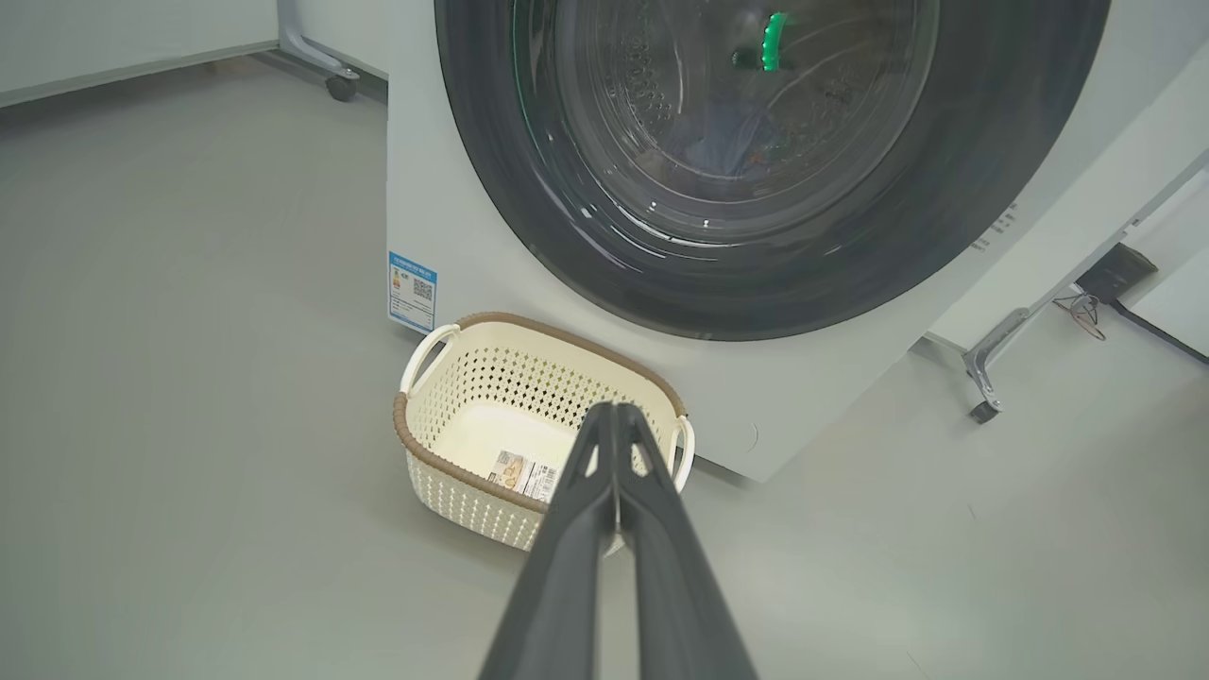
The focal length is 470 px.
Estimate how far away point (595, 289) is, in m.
0.497
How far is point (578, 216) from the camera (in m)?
0.471
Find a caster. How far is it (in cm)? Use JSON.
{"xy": [342, 88], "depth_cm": 103.8}
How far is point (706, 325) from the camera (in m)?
0.486
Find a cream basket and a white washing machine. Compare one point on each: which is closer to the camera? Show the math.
Cream basket: pixel (505, 390), depth: about 62.7 cm
White washing machine: pixel (711, 180), depth: about 51.4 cm
Comparison: 51.4 < 62.7
Closer to the camera: white washing machine
